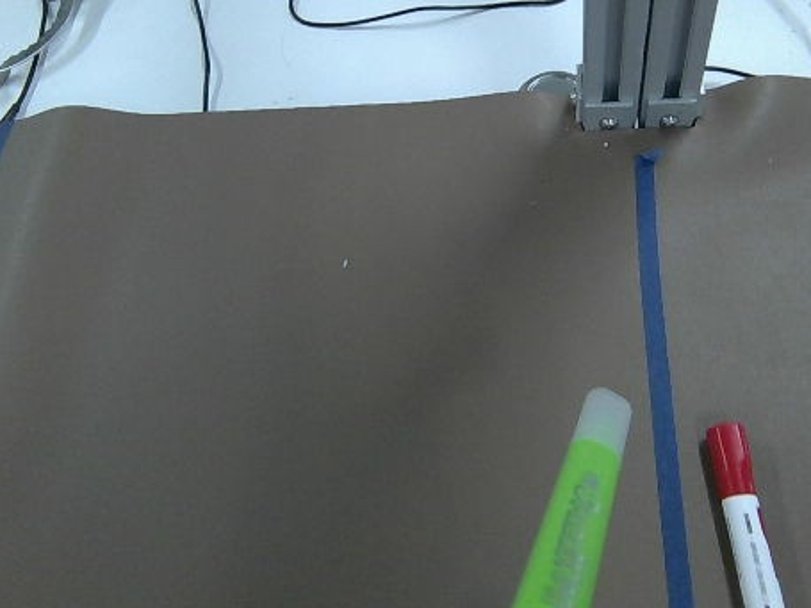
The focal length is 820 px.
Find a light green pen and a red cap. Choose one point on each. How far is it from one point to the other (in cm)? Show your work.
Light green pen: pixel (558, 580), depth ~ 19.5 cm
Red cap: pixel (729, 451), depth ~ 36.0 cm
Difference across the image ~ 9.7 cm
Depth difference = 36.0 - 19.5 = 16.5 cm
Straight-line distance = sqrt(difference across the image**2 + depth difference**2) = sqrt(9.7**2 + 16.5**2) = 19.1 cm
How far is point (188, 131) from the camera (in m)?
0.512
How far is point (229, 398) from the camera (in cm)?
41.4
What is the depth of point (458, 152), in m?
0.477
